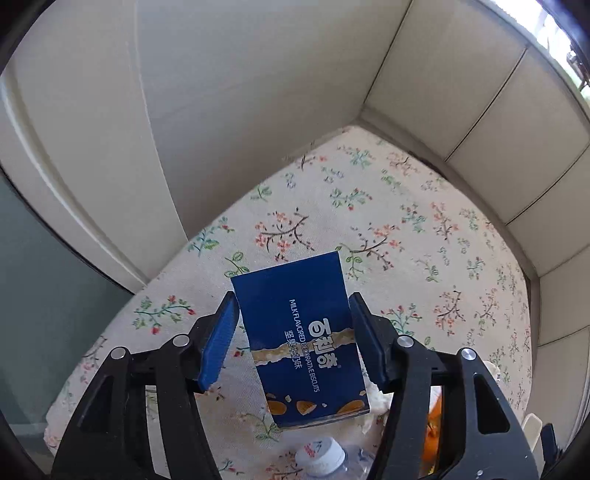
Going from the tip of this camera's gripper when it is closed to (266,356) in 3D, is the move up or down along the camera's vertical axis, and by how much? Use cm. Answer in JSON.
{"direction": "down", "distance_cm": 2.2}

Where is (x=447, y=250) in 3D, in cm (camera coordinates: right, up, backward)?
(19.5, -1.2, -24.3)

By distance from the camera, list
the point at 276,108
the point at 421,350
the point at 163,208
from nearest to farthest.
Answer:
the point at 421,350
the point at 163,208
the point at 276,108

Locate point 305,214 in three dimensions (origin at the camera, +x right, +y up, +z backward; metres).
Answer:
(0.011, 0.027, -0.229)

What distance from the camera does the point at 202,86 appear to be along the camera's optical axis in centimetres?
21.6

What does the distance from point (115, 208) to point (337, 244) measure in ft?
0.625

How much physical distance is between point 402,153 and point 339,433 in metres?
0.383

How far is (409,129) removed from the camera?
73.5 centimetres

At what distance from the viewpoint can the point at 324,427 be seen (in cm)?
13.9

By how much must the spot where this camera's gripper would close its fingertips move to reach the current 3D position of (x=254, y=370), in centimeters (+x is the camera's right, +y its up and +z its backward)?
(-3.1, -6.4, -2.2)

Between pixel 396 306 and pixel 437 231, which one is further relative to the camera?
pixel 437 231

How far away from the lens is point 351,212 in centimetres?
24.2

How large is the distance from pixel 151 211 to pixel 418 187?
32.2cm

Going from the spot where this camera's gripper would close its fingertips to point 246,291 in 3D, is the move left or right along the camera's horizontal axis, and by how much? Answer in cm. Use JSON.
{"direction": "left", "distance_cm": 2.3}

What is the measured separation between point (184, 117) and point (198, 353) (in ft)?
0.895

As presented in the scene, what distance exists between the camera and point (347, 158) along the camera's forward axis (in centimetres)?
28.7

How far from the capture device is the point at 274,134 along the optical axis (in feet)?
1.446

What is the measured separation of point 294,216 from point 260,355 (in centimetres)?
14.8

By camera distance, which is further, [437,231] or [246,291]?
[437,231]

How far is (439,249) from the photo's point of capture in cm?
24.1

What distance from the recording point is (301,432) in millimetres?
135

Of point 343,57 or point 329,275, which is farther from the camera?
point 343,57

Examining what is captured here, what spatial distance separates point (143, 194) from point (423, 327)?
0.273 meters

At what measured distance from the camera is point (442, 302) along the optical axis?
212mm

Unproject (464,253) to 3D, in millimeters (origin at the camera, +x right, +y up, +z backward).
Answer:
(231, -16, -247)

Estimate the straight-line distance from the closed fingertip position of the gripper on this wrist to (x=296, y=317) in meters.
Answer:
0.026

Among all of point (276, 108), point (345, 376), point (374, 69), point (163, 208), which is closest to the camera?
point (345, 376)
